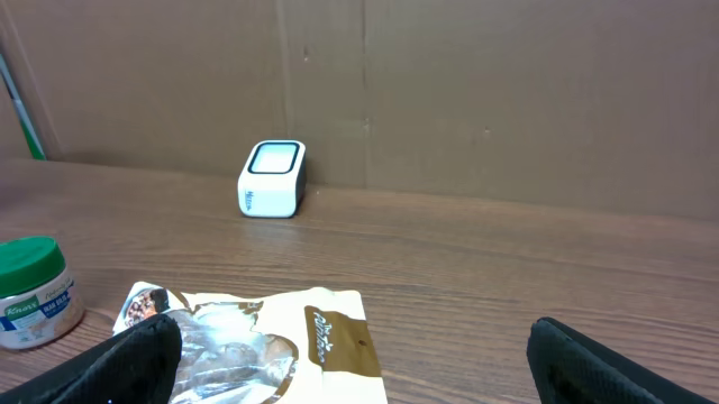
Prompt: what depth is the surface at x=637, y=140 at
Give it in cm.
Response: Looks like 51 centimetres.

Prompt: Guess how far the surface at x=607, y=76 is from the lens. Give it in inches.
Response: The camera is 19 inches from the surface at x=607, y=76.

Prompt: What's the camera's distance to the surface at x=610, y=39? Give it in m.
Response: Approximately 0.47 metres.

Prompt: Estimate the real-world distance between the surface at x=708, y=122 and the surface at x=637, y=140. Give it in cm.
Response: Estimated: 8 centimetres.

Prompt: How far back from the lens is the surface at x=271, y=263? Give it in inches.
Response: 18 inches from the camera.

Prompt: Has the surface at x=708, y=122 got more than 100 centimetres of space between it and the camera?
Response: Nope

